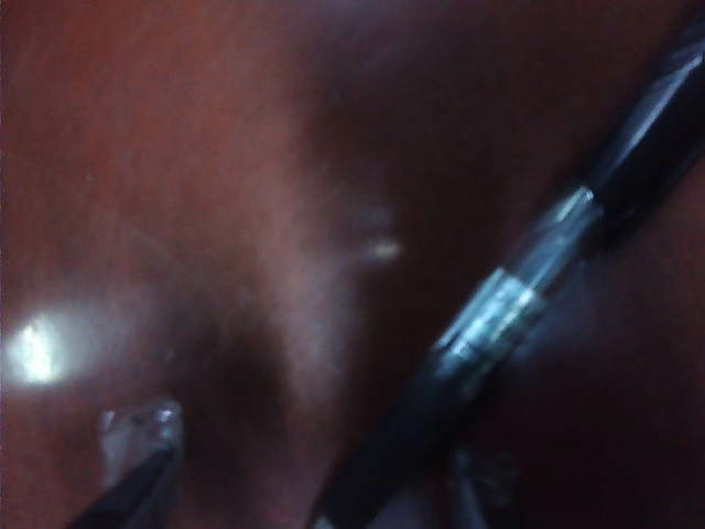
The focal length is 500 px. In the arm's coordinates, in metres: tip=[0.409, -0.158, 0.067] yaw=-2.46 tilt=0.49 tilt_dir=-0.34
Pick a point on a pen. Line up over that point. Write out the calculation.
Pen: at (496, 309)
Going straight down, the gripper lands at: (335, 436)
Error right in the picture ≈ 0.032 m
Error up in the picture ≈ 0.031 m
Picture right, in the arm's axes = (cos(yaw), sin(yaw)) = (cos(-2.46), sin(-2.46)) = (-0.777, -0.630)
Picture up, in the arm's axes = (-sin(yaw), cos(yaw)) = (0.630, -0.777)
Move = error right * picture right + error up * picture up = 0.032 * (-0.777, -0.630) + 0.031 * (0.630, -0.777) = (-0.005, -0.044) m
Goal = tip + move = (0.409, -0.158) + (-0.005, -0.044) = (0.404, -0.202) m
Distance to move = sqrt((-0.005)^2 + (-0.044)^2) = 0.044 m
Already lined up (within 0.02 m)? 0.044 >= 0.02, so no
